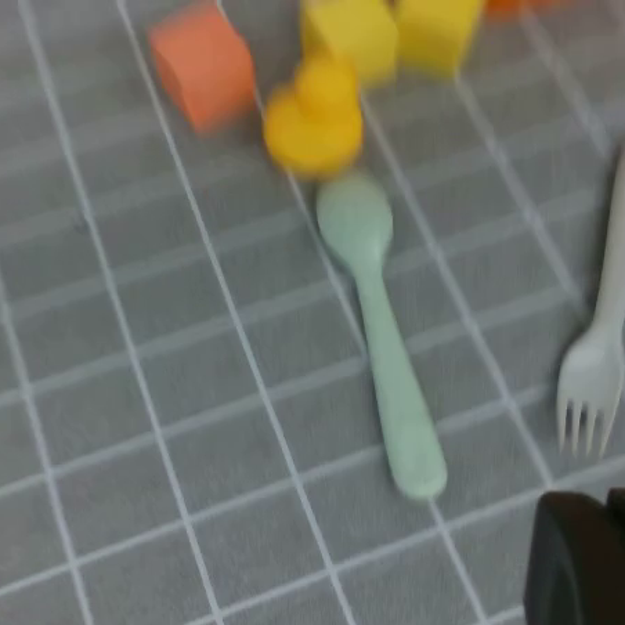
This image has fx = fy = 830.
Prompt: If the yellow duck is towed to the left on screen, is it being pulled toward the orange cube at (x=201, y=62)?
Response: Yes

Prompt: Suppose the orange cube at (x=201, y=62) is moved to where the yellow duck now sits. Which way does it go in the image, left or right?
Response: Right

